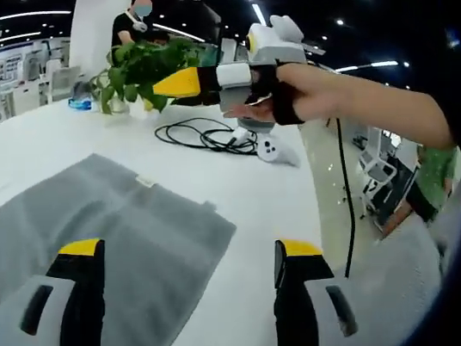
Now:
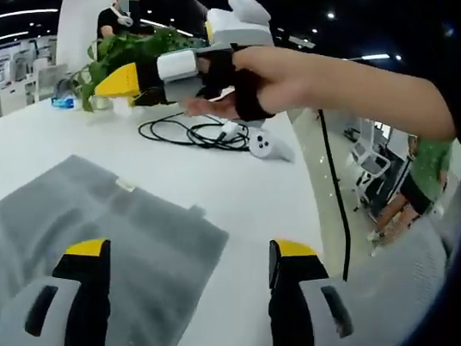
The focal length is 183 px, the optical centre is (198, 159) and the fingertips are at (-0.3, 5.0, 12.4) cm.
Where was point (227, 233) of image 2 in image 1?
[235, 225]
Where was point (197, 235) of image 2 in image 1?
[208, 226]
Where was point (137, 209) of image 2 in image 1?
[155, 203]
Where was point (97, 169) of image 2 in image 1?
[118, 167]
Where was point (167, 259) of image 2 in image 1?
[181, 246]
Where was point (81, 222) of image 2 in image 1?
[103, 212]
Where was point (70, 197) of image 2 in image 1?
[92, 190]
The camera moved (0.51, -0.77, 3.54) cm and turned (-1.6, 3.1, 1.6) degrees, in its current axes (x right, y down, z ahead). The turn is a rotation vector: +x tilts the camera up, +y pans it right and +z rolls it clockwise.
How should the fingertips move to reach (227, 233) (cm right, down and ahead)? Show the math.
In image 1: (235, 225)
Lens distortion: small
Without the rotation = (235, 225) rotated by (1.6, -3.1, -1.6) degrees = (226, 218)
Shift in y = 218 − 233 = -15 px
Pixels from centre = 218 − 159 = 59 px
Depth = (focal length × move down − pixels from centre × move ahead) / shift = (183 × (-0.77) − 59 × 3.54) / (-15) = (-140.91 − 208.86) / (-15) = -349.77 / (-15) = 23.3 cm
Right of the camera ≈ 4.1 cm
Down from the camera ≈ 10.0 cm
Offset = (right, down, depth) − fingertips = (4.1, 10.0, 23.3) − (-0.3, 5.0, 12.4) = (4.4, 5.0, 10.9) cm
Between the fingers? no
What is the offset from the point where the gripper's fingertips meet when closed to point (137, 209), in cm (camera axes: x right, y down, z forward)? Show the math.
In image 1: (155, 203)
Lens distortion: small
Without the rotation = (155, 203) rotated by (1.6, -3.1, -1.6) degrees = (146, 200)
Shift in x = 146 − 137 = 9 px, too small to triangulate
Depth by eye ≈ 24.6 cm
Right of the camera ≈ -8.7 cm
Down from the camera ≈ 7.1 cm
Offset = (right, down, depth) − fingertips = (-8.7, 7.1, 24.6) − (-0.3, 5.0, 12.4) = (-8.4, 2.1, 12.2) cm
Between the fingers? no
